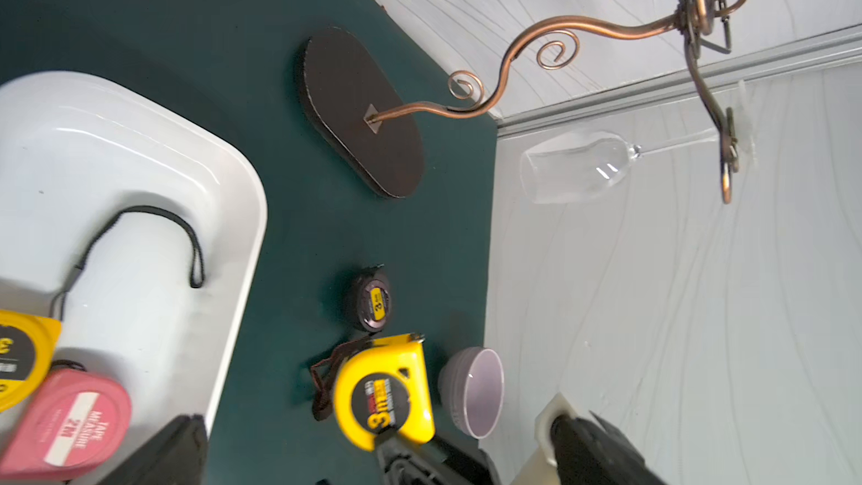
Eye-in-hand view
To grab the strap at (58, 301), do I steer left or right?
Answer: Left, judging by the image.
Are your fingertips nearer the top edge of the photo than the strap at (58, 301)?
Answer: No.
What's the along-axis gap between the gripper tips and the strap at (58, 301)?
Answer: 13.7 centimeters in the pointing direction.
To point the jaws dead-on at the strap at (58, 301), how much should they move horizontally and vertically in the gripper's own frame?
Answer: Move the gripper 21.5 centimeters to the left and 6.1 centimeters down.
